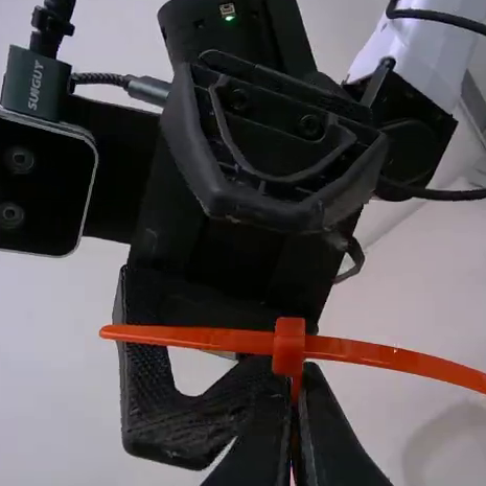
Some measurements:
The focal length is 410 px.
In the left-right direction, the strap is displaced from the claw by 0.3 cm to the left.
